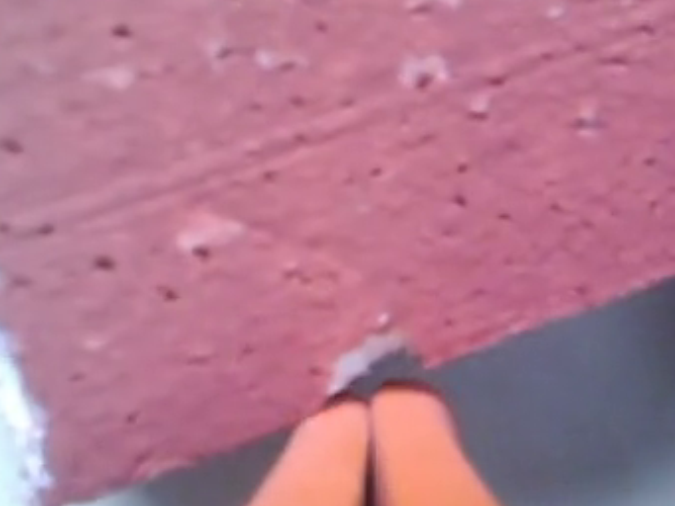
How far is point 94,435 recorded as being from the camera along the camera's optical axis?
10.3cm

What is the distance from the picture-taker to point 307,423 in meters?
0.105

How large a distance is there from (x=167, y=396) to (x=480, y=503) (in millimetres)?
35

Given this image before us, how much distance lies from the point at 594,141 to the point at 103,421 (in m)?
0.060

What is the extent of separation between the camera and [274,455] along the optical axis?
6.08 inches

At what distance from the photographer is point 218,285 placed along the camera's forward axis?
0.326 feet

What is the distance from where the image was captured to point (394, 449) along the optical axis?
98 mm

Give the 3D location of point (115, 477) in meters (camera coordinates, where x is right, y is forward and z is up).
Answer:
(-0.023, 0.106, -0.024)

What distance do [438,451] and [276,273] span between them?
0.079ft

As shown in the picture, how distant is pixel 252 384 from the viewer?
0.348 ft

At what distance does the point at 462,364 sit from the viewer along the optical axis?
15.8 cm

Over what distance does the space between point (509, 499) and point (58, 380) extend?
8.4cm

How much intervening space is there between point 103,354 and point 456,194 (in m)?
0.039

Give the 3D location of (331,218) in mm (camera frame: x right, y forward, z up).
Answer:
(-1, 100, 4)

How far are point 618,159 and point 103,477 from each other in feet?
0.214

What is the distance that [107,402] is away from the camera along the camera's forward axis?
101mm

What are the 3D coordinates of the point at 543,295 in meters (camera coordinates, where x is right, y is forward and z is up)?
(0.024, 0.113, -0.005)

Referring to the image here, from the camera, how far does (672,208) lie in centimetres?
11.3
